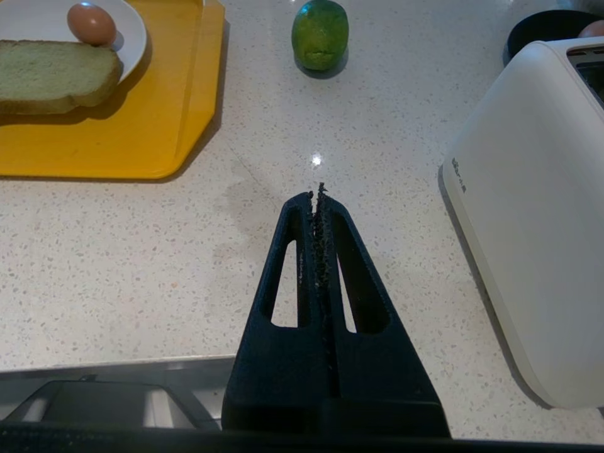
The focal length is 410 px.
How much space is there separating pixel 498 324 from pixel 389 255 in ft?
0.35

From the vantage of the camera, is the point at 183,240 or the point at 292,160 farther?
the point at 292,160

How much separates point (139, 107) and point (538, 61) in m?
0.37

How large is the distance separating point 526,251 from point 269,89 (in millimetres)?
311

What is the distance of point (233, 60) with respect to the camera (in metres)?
0.48

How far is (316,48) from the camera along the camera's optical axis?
1.439 ft

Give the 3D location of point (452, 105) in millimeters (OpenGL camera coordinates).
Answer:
(170, 139, -476)

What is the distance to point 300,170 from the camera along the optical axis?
0.41m

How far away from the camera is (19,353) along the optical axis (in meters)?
0.30

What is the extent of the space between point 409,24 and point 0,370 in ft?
1.91

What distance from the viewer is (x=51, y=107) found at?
0.38 meters

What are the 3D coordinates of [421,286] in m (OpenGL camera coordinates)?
(0.104, -0.053, -0.366)

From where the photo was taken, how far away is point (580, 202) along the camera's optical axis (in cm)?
25.2

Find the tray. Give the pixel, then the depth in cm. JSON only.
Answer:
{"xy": [58, 151], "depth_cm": 39.0}

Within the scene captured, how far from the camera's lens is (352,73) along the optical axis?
48.5cm

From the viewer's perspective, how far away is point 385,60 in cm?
50.0

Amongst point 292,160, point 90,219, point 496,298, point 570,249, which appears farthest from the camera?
point 292,160

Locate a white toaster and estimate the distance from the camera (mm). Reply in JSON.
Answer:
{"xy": [561, 221], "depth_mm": 265}

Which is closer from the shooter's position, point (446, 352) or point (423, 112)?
point (446, 352)
